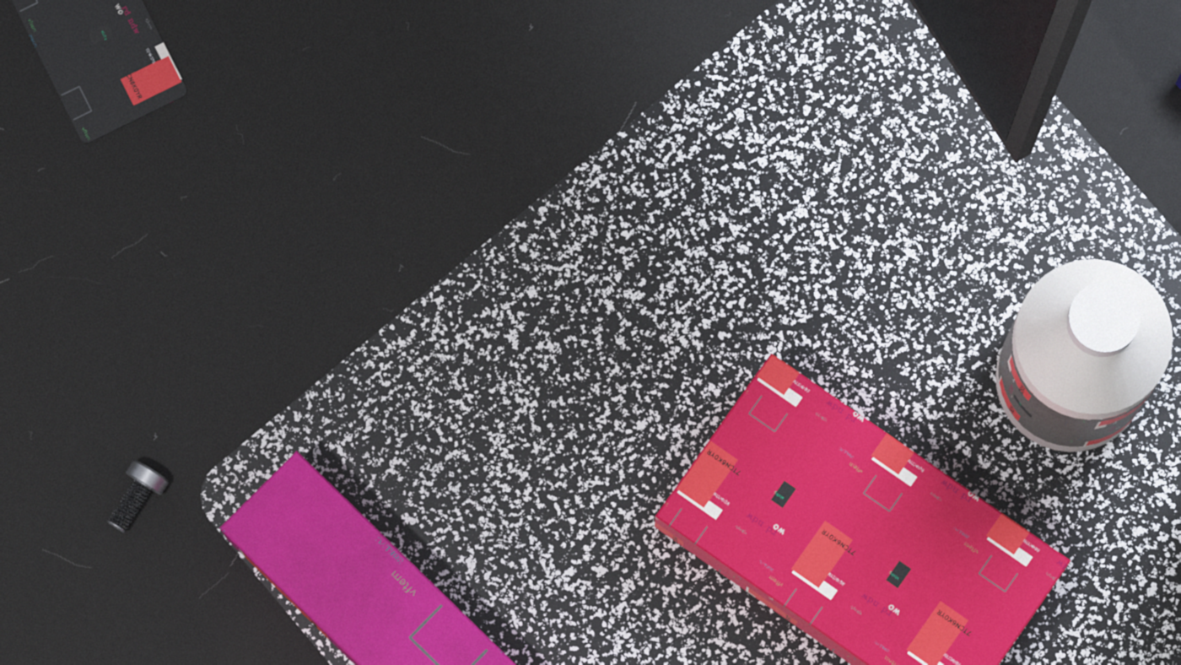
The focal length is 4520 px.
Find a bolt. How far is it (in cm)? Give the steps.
Position in the image: (137, 493)
Endpoints: (115, 527), (152, 469)
Apparent size = √((152 - 115)² + (527 - 469)²) = 69 px
Physical size ≈ 3.2 cm
Depth = focal length × physical size / apparent size = 4520 × 3.2 / 69 = 209.6 cm
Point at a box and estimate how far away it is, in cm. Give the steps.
Position in the image: (855, 532)
Endpoints: (710, 439), (1010, 646)
Apparent size = √((1010 - 710)² + (646 - 439)²) = 364 px
Physical size ≈ 16.2 cm
Depth = focal length × physical size / apparent size = 4520 × 16.2 / 364 = 201.2 cm
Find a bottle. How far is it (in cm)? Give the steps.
Position in the image: (1083, 354)
Endpoints: (1014, 321), (1152, 390)
Apparent size = √((1152 - 1014)² + (390 - 321)²) = 154 px
Physical size ≈ 6.6 cm
Depth = focal length × physical size / apparent size = 4520 × 6.6 / 154 = 193.7 cm
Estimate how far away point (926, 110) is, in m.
2.086
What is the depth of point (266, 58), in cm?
209.3
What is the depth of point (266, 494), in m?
2.018
